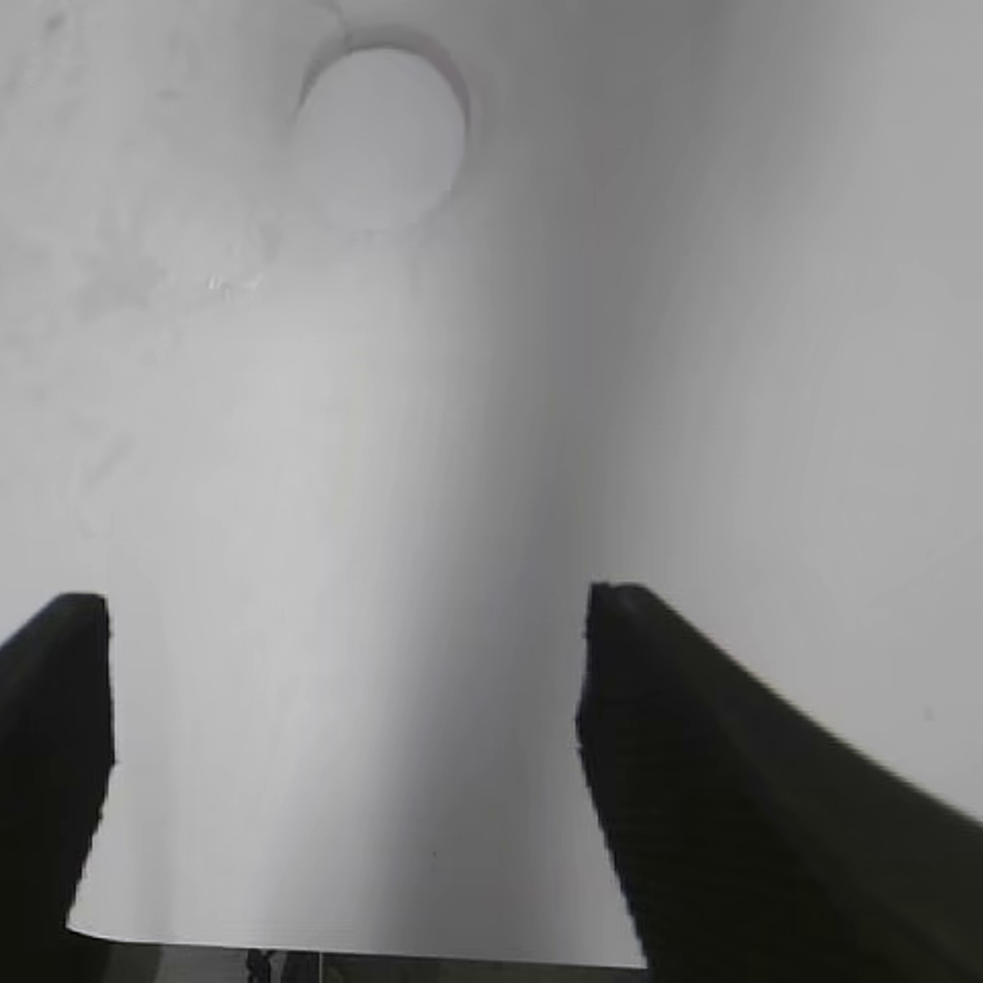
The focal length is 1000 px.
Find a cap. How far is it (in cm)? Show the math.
Position in the image: (383, 140)
Edge pixels: (380, 48), (380, 230)
Size in pixels = 230 - 48 = 182 px
Real size ≈ 3.9 cm
Distance = focal length · real size / size in pixels = 1000 · 3.9 / 182 = 21.4 cm
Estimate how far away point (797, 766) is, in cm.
8.0
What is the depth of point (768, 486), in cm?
25.7
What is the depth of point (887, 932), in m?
0.06
